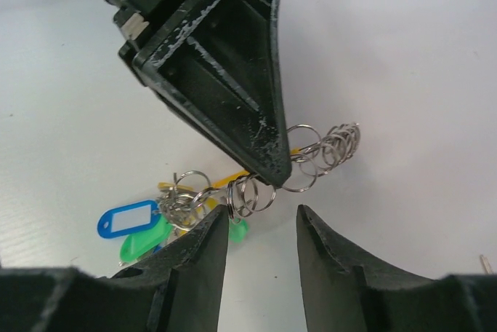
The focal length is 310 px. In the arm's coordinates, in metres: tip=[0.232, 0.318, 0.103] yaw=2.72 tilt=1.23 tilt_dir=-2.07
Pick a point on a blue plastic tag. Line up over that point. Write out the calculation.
Blue plastic tag: at (131, 218)
Spot straight below the gripper: (233, 238)
Offset right in the picture ≈ -0.076 m
Offset up in the picture ≈ 0.012 m
Picture right, in the arm's axes = (cos(yaw), sin(yaw)) = (cos(2.72), sin(2.72)) = (-0.912, 0.409)
Picture up, in the arm's axes = (-sin(yaw), cos(yaw)) = (-0.409, -0.912)
Move = offset right × picture right + offset up × picture up = -0.076 × (-0.912, 0.409) + 0.012 × (-0.409, -0.912) = (0.064, -0.042) m
Target = tip + move = (0.232, 0.318) + (0.064, -0.042) = (0.296, 0.276) m
Length of the move = √(0.064² + (-0.042)²) = 0.077 m
Lined up before the move (within 0.02 m)? 0.077 ≥ 0.02, so no
